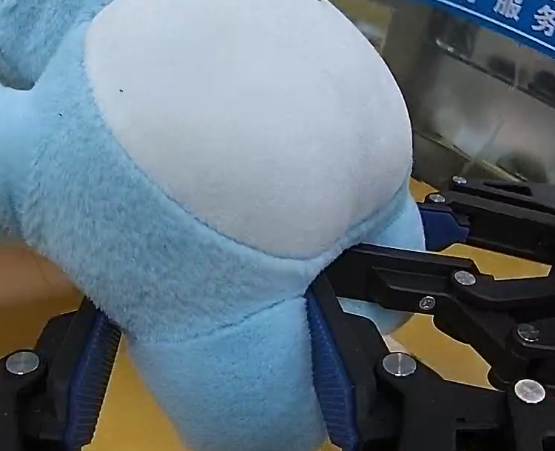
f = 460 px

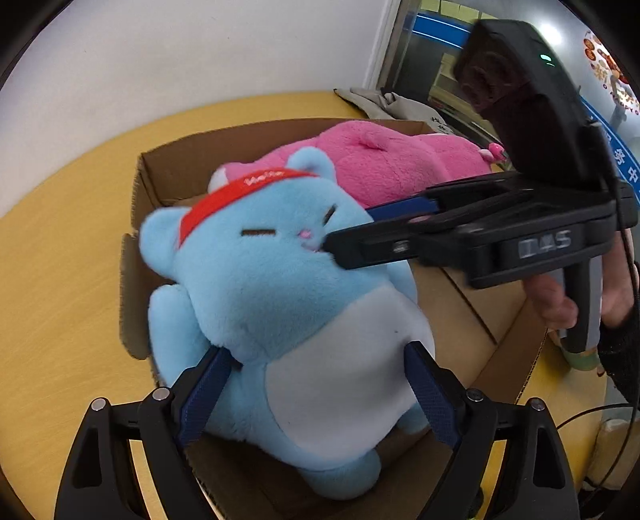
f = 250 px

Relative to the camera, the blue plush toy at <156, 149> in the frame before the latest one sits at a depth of 0.085 m.
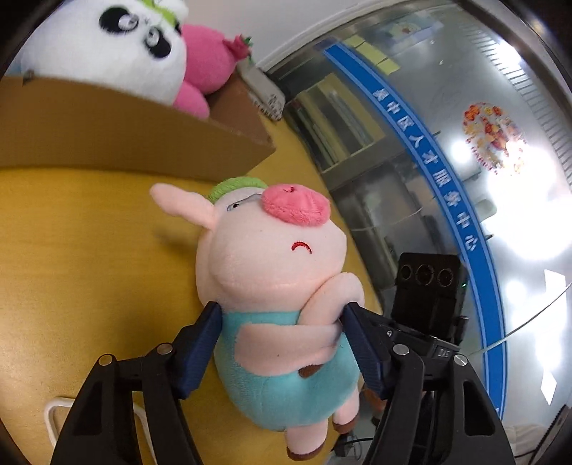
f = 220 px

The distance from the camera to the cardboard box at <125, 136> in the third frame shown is 0.119 m.
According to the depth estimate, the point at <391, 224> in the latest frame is 0.709 m from the camera.
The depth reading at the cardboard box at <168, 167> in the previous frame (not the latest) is 0.218 m.
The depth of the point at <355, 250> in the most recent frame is 0.727 m.
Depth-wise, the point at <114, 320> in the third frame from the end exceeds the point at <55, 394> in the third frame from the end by 0.026 m.
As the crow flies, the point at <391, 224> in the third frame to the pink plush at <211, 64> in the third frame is 0.713 m.
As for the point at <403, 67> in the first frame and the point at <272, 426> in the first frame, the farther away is the point at <403, 67> in the first frame.
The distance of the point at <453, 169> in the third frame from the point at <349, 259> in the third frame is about 0.498 m.
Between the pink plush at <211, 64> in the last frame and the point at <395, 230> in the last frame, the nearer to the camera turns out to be the pink plush at <211, 64> in the last frame.
